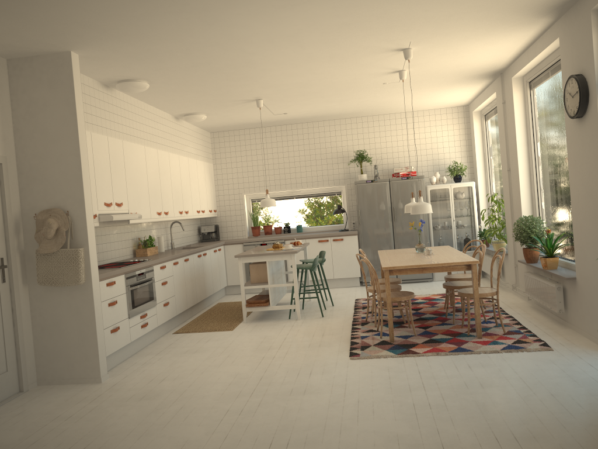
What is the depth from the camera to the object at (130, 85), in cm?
566.3
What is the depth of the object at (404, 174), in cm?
874.9
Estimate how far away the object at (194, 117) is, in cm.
772.0
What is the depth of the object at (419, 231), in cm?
598.2
